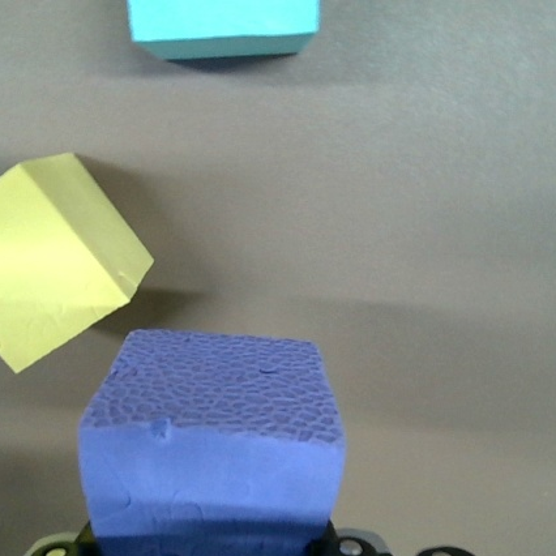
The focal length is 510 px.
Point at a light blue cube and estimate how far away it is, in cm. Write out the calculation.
Position in the image: (176, 29)
Endpoints: (131, 30), (317, 30)
Size in pixels = 317 - 131 = 186 px
True size: about 6.1 cm
Depth = focal length * true size / size in pixels = 510 * 6.1 / 186 = 16.7 cm
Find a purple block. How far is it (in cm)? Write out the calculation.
Position in the image: (212, 433)
Endpoints: (81, 466), (338, 483)
Size in pixels = sqrt((338 - 81)^2 + (483 - 466)^2) = 258 px
True size: about 5.7 cm
Depth = focal length * true size / size in pixels = 510 * 5.7 / 258 = 11.3 cm
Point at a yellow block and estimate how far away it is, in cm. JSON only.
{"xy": [38, 257], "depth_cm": 19.1}
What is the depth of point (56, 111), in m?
0.226
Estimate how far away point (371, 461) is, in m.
0.294
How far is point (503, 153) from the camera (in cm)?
23.1
